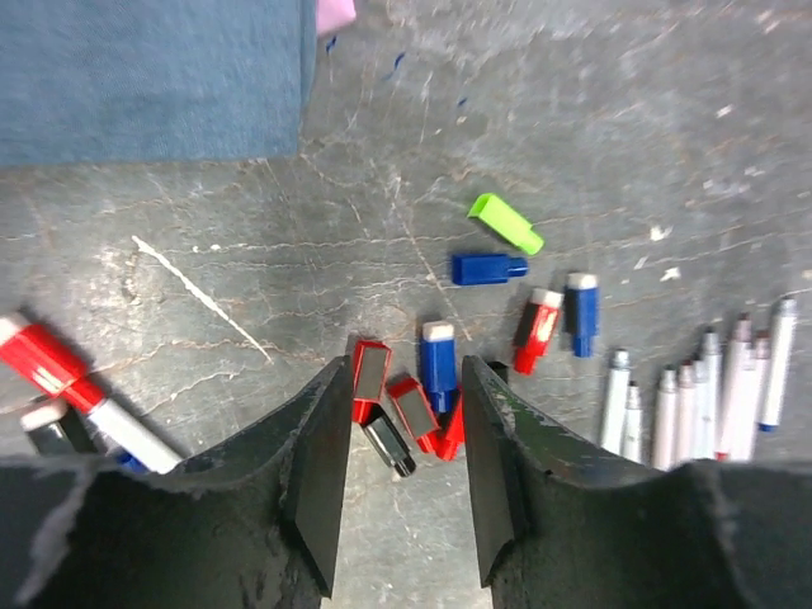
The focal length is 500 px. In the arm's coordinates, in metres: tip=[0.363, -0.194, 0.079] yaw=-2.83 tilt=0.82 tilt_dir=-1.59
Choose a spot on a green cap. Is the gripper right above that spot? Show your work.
Green cap: pixel (491, 209)
Going straight down, the gripper lands at: (356, 331)
Error right in the picture: about 0.056 m
Error up in the picture: about 0.051 m
Picture right, in the arm's axes = (cos(yaw), sin(yaw)) = (cos(-2.83), sin(-2.83)) = (-0.952, -0.307)
Picture up, in the arm's axes = (-sin(yaw), cos(yaw)) = (0.307, -0.952)
Move = error right * picture right + error up * picture up = 0.056 * (-0.952, -0.307) + 0.051 * (0.307, -0.952) = (-0.038, -0.066) m
New position = tip + move = (0.363, -0.194) + (-0.038, -0.066) = (0.325, -0.260) m
Length of the move = sqrt((-0.038)^2 + (-0.066)^2) = 0.076 m
Lined up (within 0.02 m)? 0.076 >= 0.02, so no
